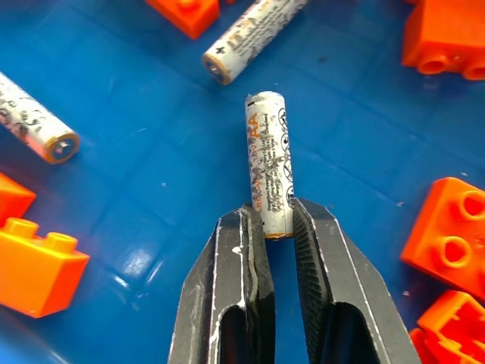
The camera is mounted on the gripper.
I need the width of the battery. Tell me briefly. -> About 1.4 centimeters across.
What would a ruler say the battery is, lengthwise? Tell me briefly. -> About 4.8 centimeters, I think.
